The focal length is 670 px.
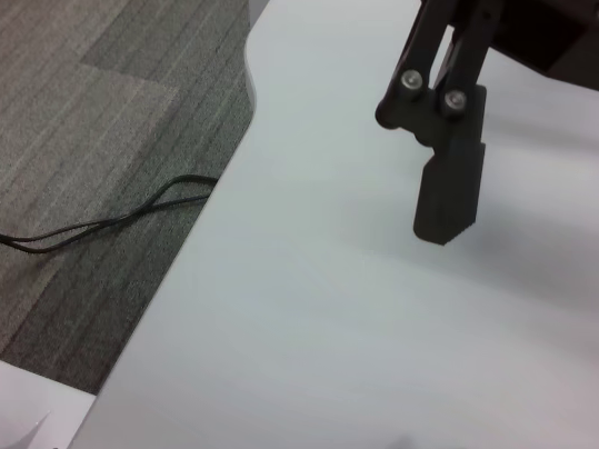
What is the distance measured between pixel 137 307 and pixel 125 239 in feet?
0.477

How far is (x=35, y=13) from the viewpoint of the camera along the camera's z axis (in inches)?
62.40

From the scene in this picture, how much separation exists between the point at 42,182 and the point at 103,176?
0.114m

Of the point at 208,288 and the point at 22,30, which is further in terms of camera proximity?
the point at 22,30

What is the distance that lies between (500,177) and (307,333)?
0.109 metres

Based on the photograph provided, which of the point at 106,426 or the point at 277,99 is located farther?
the point at 277,99

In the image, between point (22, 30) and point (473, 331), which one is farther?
point (22, 30)

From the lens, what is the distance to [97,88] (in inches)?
56.36

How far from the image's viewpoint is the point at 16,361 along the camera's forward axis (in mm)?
1058

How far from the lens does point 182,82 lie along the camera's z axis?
1443 mm

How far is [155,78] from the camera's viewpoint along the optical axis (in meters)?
1.451

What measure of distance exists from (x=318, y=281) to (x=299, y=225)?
0.027 metres

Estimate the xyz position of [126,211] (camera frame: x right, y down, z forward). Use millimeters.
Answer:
(-318, -24, 1235)

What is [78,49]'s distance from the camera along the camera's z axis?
1.507 m

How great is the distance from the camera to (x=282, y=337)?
0.238 metres

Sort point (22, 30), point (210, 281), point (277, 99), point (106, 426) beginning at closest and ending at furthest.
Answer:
point (106, 426) → point (210, 281) → point (277, 99) → point (22, 30)

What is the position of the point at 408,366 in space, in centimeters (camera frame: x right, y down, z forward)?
(3.7, 4.8, 23.2)

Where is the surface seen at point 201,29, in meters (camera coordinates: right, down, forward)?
(-0.226, -0.452, 1.552)

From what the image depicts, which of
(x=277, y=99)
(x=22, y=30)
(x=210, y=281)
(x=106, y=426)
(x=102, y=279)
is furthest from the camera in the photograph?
(x=22, y=30)

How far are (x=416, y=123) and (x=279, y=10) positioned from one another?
20.1 cm

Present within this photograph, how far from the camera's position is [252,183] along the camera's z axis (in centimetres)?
28.0

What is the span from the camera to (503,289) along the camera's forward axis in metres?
0.250

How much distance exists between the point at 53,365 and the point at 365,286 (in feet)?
3.012
